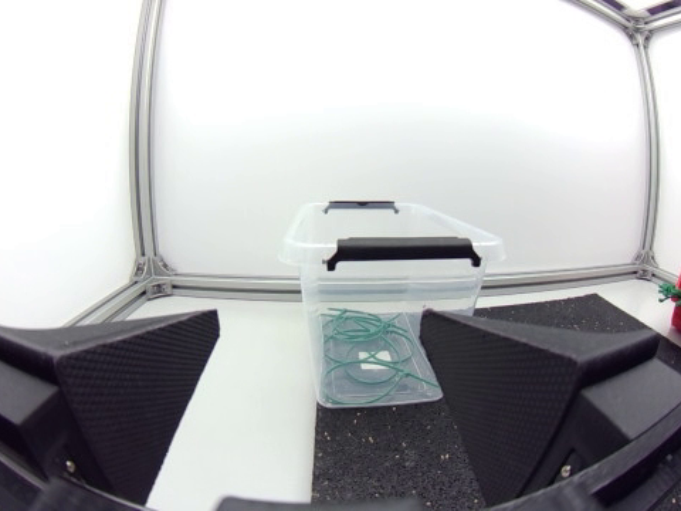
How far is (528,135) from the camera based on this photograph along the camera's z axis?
58.5 cm

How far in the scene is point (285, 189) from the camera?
59.8 cm

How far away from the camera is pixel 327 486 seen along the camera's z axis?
0.208 m

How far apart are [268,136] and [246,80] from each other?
0.127m

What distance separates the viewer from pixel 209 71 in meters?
0.526

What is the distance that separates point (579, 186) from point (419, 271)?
2.200 ft

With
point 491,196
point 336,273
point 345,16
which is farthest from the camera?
point 491,196

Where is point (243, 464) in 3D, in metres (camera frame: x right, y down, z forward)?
(-0.081, 0.186, 0.230)

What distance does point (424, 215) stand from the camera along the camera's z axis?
0.445 meters

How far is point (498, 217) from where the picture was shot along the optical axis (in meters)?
0.630

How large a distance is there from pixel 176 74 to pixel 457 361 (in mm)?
700

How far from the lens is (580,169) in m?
0.607

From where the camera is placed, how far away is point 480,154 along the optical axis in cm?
59.3

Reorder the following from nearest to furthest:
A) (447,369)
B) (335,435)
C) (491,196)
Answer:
(447,369) < (335,435) < (491,196)

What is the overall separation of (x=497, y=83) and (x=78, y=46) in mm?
797

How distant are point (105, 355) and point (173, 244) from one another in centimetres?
65.2

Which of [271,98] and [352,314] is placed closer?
[352,314]

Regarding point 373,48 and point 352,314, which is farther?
point 373,48

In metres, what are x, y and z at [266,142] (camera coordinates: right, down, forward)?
(-0.140, -0.213, 0.572)

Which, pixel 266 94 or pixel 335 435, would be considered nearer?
pixel 335 435

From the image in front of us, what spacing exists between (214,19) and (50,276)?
57.6cm

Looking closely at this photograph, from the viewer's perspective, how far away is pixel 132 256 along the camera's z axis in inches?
22.12

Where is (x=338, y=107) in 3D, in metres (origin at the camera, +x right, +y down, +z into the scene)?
(-0.001, -0.278, 0.560)
